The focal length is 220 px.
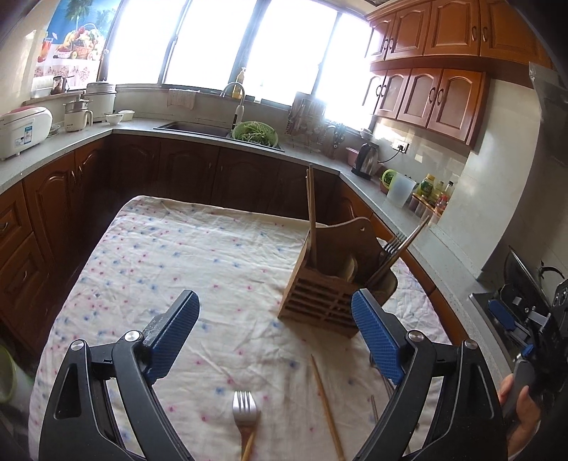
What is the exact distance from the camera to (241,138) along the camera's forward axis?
4.353 feet

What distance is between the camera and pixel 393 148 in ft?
5.008

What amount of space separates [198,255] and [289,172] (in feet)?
3.143

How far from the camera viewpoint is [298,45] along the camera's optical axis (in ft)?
4.482

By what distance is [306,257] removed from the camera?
0.924 feet

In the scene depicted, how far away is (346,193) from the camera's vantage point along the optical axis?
1161 mm

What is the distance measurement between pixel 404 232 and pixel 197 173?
1098 millimetres

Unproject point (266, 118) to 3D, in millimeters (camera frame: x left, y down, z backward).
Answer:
(49, -891, -1545)

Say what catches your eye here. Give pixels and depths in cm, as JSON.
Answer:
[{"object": "slatted wooden utensil holder", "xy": [321, 296], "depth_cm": 30.4}, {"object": "flowered tablecloth", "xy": [199, 270], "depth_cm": 38.0}, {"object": "kettle", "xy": [366, 160], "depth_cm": 129.6}, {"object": "grey worktop", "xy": [391, 216], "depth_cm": 80.8}, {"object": "loose chopstick", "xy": [327, 404], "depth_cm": 22.6}, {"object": "fork", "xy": [245, 413], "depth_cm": 19.0}]

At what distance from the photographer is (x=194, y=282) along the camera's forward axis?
1.161ft

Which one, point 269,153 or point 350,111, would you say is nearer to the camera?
point 269,153

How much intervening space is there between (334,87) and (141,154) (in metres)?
1.656

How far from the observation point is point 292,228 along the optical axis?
1.871 ft

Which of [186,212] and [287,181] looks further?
[287,181]

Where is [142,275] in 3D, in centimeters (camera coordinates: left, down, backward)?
(22.4, 7.4, -32.5)

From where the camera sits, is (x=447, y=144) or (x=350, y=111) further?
(x=350, y=111)

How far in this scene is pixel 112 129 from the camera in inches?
36.91

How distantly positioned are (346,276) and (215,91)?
180.3 cm
